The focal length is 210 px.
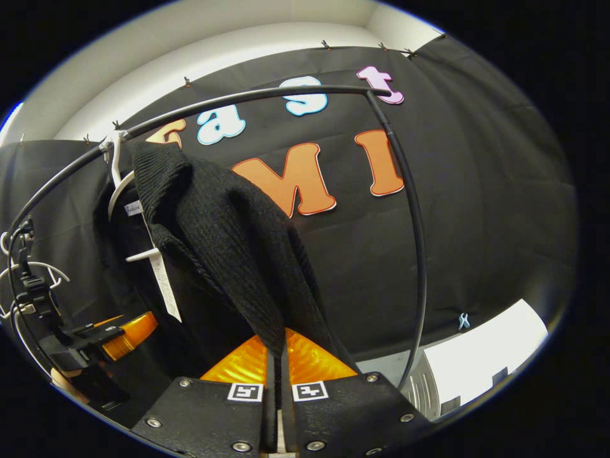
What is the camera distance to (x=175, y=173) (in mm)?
111

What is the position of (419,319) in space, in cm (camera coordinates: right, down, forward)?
(26.7, 22.2, 35.7)

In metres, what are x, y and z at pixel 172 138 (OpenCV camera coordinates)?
(-0.704, -0.585, 0.834)

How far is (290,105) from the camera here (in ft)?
2.626

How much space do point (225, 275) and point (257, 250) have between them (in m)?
0.031

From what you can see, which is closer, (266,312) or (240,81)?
(266,312)

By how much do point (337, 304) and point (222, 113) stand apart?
4.078 ft

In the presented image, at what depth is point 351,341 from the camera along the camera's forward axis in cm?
101.8

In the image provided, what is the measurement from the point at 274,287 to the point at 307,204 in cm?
73.9

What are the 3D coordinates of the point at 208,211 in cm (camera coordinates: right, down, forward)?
(-6.0, -1.3, 11.5)

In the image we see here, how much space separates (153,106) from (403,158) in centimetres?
146.3

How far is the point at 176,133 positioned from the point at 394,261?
136.4cm

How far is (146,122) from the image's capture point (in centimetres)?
17.9

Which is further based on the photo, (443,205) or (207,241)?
(443,205)

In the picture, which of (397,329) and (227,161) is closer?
(227,161)

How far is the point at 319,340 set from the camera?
0.459ft

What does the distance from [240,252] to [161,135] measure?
48.41 inches

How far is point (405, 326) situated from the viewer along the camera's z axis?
0.982 meters

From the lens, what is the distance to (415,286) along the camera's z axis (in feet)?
3.033

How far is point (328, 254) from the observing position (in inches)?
35.14

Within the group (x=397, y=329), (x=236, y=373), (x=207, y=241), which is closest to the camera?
(x=236, y=373)

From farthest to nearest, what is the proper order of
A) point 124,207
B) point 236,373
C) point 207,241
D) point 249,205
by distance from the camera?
point 124,207 → point 249,205 → point 207,241 → point 236,373

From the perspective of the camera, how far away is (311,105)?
79.9 cm
